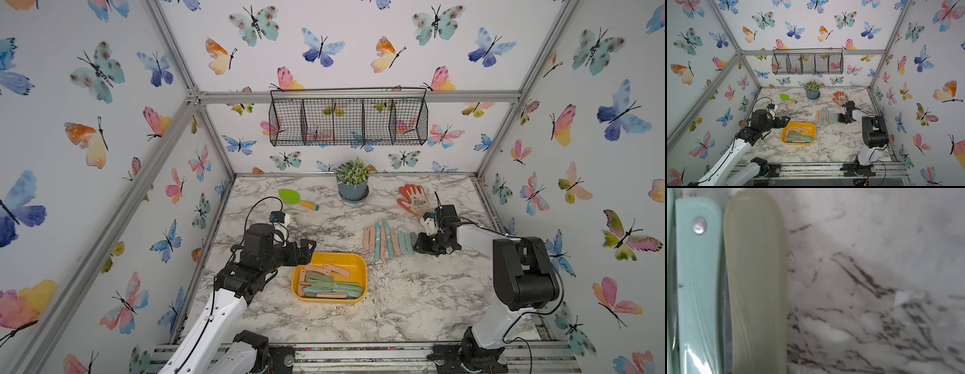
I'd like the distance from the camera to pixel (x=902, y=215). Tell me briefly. 8.6 centimeters, roughly.
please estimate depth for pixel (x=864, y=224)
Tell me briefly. Close to 8.7 centimeters.
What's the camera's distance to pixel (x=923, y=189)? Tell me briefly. Its depth is about 8.4 centimeters.
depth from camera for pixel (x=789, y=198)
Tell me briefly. About 8.6 centimeters from the camera.
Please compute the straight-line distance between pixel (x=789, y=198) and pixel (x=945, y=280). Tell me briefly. Roughly 5.7 centimeters.
